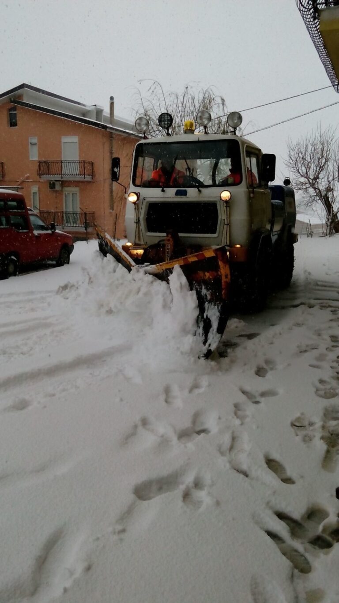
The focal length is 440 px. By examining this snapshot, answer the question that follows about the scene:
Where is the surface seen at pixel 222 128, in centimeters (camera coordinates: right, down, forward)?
(242, -787, 2020)

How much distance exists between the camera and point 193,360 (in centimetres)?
409

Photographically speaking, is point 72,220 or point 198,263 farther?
point 72,220

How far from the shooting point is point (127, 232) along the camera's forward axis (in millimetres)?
6035

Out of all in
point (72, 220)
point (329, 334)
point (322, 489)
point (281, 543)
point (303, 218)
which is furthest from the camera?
point (303, 218)

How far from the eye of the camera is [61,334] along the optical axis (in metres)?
5.09

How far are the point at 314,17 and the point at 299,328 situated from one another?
3.95 metres

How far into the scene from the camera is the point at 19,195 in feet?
32.7

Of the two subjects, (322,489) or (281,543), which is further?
(322,489)

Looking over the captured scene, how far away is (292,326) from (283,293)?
2.54 metres

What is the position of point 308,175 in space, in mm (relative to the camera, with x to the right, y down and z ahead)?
(8363, -7605, 26750)

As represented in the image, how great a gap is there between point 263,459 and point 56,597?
1.45 meters

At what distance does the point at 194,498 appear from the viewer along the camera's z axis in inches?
95.1

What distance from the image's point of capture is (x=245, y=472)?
2.65 meters

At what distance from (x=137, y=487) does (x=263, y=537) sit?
2.37 feet

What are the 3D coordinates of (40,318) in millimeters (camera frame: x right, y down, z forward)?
(-1690, 226, 5832)

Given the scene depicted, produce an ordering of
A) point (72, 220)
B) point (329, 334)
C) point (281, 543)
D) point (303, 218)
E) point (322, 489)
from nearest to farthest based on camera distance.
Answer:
point (281, 543) < point (322, 489) < point (329, 334) < point (72, 220) < point (303, 218)

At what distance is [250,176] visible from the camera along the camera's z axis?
5801 mm

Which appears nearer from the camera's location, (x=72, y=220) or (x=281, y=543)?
(x=281, y=543)

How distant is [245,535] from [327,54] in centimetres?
649

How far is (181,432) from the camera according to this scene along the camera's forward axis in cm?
306

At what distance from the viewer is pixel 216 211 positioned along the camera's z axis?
5508 millimetres

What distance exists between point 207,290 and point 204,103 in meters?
18.3
